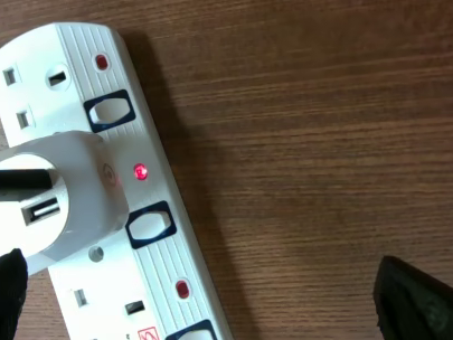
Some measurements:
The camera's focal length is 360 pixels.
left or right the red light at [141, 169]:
left
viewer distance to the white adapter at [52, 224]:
127 millimeters
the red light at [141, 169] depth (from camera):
165 millimeters
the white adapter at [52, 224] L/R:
left
